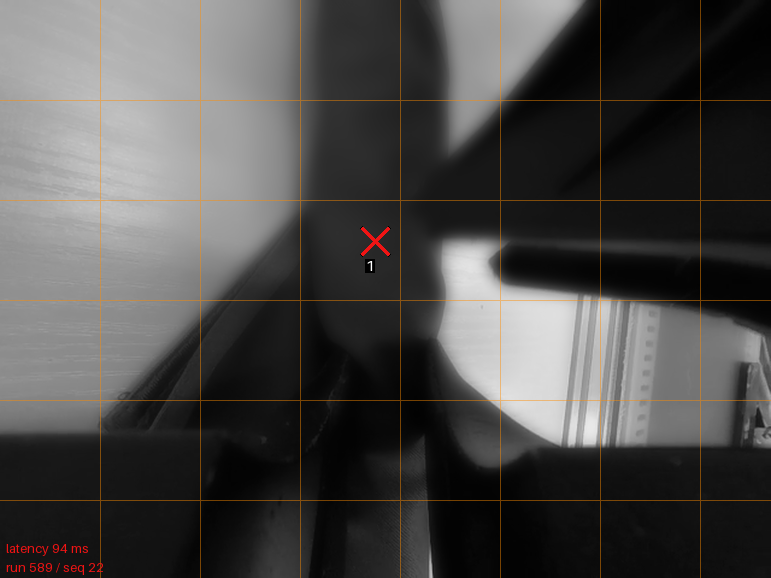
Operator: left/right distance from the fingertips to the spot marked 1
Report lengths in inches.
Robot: Roughly 0.1 inches to the left for the spot marked 1.
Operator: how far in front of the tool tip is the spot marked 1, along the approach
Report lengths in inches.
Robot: It's 0.5 inches.
